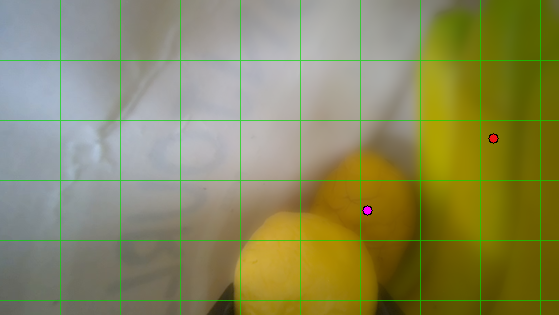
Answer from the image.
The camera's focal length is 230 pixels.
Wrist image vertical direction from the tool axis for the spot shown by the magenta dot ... up
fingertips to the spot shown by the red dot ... 3.5 inches
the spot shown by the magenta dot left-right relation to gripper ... right
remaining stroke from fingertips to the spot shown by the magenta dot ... 0.7 inches
